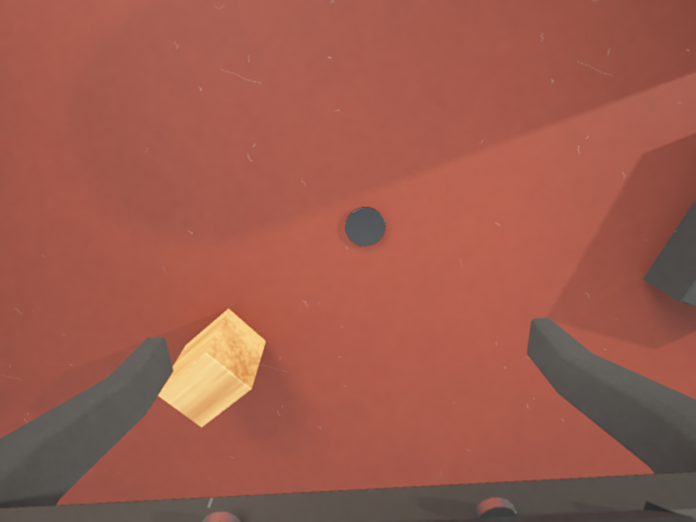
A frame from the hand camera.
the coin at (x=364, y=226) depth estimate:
191 millimetres
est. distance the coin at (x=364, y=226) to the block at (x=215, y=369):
95 millimetres
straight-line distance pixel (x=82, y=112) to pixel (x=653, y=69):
245 millimetres
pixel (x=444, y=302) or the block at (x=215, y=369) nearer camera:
The block at (x=215, y=369)
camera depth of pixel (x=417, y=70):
167 millimetres
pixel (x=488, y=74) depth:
169 millimetres
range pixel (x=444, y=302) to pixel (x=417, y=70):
113 millimetres
